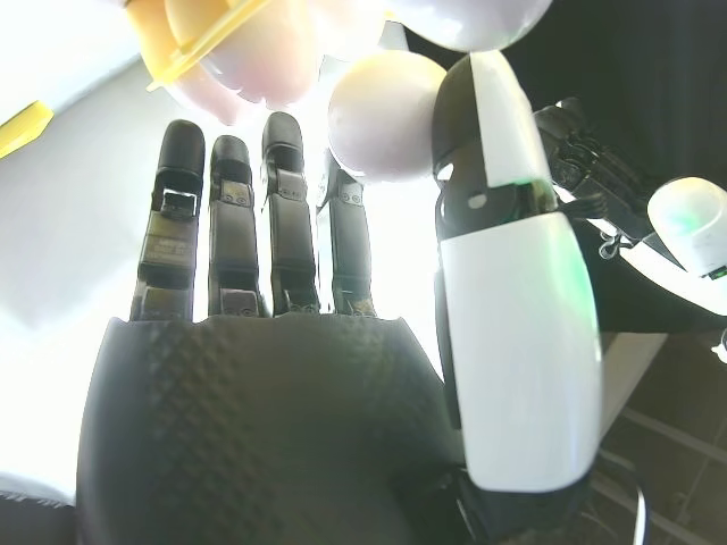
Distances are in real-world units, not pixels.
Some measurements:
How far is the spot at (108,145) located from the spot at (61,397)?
About 9.0 inches.
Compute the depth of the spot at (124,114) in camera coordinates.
The depth is 11.5 inches.
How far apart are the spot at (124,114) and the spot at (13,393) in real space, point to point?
Approximately 10.2 inches.
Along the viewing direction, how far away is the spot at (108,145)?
About 11.5 inches from the camera.
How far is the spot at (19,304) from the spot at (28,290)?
Just about 0.6 inches.
